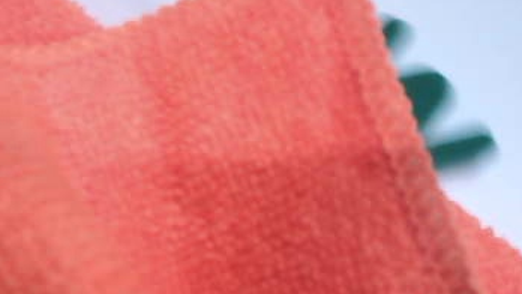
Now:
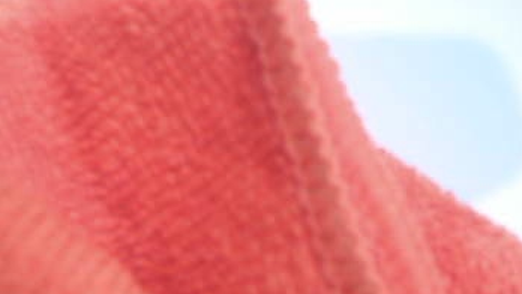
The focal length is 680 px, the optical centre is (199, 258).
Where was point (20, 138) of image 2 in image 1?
moved
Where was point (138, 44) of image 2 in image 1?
moved
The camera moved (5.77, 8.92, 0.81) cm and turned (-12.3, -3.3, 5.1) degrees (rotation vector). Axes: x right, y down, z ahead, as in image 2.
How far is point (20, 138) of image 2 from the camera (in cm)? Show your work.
In image 1: it moved, so can't triangulate
Estimated depth ~ 9.2 cm
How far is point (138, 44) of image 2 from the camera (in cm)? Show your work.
In image 1: it moved, so can't triangulate
Estimated depth ~ 9.3 cm
